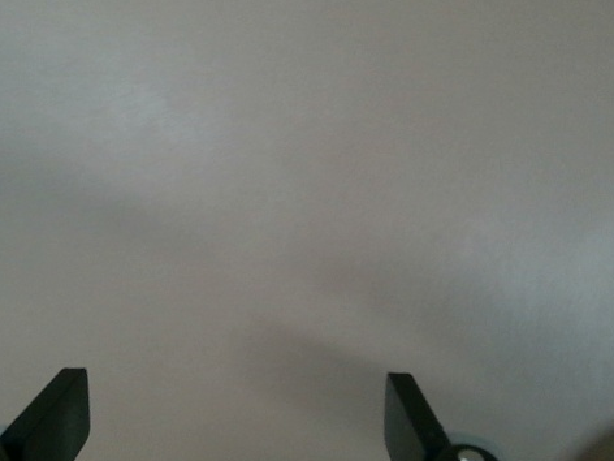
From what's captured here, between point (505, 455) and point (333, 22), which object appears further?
point (505, 455)

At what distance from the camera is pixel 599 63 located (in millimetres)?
333

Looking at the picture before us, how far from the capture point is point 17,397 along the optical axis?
1.119ft

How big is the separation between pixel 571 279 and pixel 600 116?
0.352ft

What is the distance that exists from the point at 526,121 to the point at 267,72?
0.172 m

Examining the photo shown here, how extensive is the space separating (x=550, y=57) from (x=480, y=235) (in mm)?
123

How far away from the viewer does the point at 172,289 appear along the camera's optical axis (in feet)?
1.107

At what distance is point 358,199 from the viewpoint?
1.103 feet

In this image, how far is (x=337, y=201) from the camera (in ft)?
1.103

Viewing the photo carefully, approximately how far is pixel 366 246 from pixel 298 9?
0.163 m

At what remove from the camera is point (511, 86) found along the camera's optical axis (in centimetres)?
33.3

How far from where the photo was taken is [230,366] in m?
0.342

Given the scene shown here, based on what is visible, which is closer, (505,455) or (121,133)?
(121,133)

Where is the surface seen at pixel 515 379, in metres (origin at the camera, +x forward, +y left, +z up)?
(0.348, -0.137, -0.098)

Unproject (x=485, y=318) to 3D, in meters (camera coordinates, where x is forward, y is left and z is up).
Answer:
(0.344, -0.117, -0.058)

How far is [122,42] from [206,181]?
110 millimetres

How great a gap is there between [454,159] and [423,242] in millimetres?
58

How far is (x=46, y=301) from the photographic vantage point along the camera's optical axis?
0.336 m

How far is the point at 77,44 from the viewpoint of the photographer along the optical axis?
324mm

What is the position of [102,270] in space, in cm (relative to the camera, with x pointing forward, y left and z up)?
(33.5, 14.0, -2.7)
